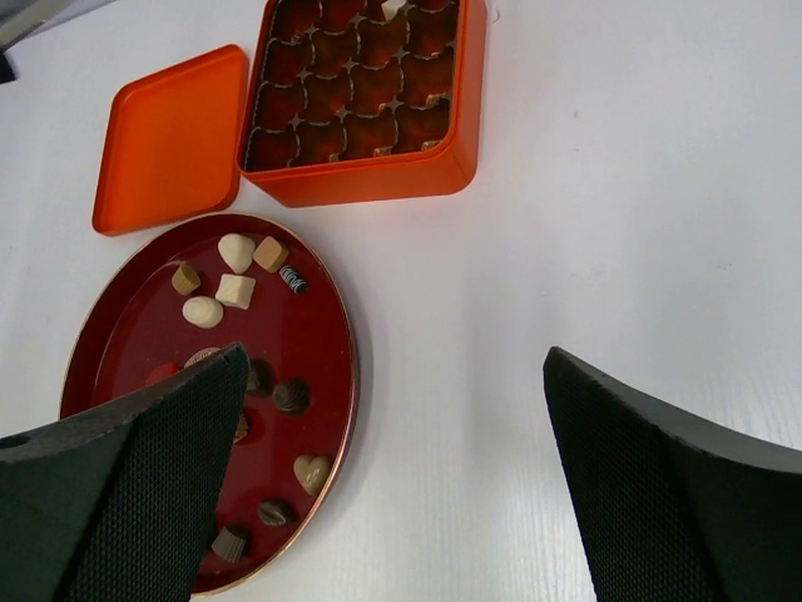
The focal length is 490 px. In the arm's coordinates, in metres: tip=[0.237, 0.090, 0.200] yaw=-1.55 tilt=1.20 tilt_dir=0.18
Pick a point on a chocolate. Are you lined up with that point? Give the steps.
Chocolate: at (291, 395)
Spot straight below the gripper: (514, 407)
Offset right in the image: about -0.160 m
Offset up in the image: about 0.011 m
Image right, in the arm's axes = (cos(yaw), sin(yaw)) = (cos(-1.55), sin(-1.55)) = (0.021, -1.000)
Image up, in the arm's axes = (-sin(yaw), cos(yaw)) = (1.000, 0.021)
Move = offset right * image right + offset up * image up = -0.160 * (0.021, -1.000) + 0.011 * (1.000, 0.021) = (0.008, 0.160) m
New position = tip + move = (0.237, 0.090) + (0.008, 0.160) = (0.245, 0.250) m
Length of the move = sqrt(0.008^2 + 0.160^2) = 0.160 m
Lined up (within 0.02 m)? 0.160 >= 0.02, so no
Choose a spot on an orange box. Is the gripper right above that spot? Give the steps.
Orange box: at (318, 144)
Spot straight below the gripper: (514, 407)
Offset right in the image: about -0.138 m
Offset up in the image: about 0.210 m
Image right, in the arm's axes = (cos(yaw), sin(yaw)) = (cos(-1.55), sin(-1.55)) = (0.021, -1.000)
Image up, in the arm's axes = (-sin(yaw), cos(yaw)) = (1.000, 0.021)
Move = offset right * image right + offset up * image up = -0.138 * (0.021, -1.000) + 0.210 * (1.000, 0.021) = (0.207, 0.142) m
New position = tip + move = (0.237, 0.090) + (0.207, 0.142) = (0.444, 0.232) m
Length of the move = sqrt(0.207^2 + 0.142^2) = 0.251 m
Lined up (within 0.02 m)? 0.251 >= 0.02, so no
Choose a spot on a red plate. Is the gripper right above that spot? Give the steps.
Red plate: at (134, 332)
Spot straight below the gripper: (514, 407)
Offset right in the image: about -0.351 m
Offset up in the image: about 0.078 m
Image right, in the arm's axes = (cos(yaw), sin(yaw)) = (cos(-1.55), sin(-1.55)) = (0.021, -1.000)
Image up, in the arm's axes = (-sin(yaw), cos(yaw)) = (1.000, 0.021)
Move = offset right * image right + offset up * image up = -0.351 * (0.021, -1.000) + 0.078 * (1.000, 0.021) = (0.071, 0.353) m
New position = tip + move = (0.237, 0.090) + (0.071, 0.353) = (0.308, 0.443) m
Length of the move = sqrt(0.071^2 + 0.353^2) = 0.360 m
Lined up (within 0.02 m)? 0.360 >= 0.02, so no
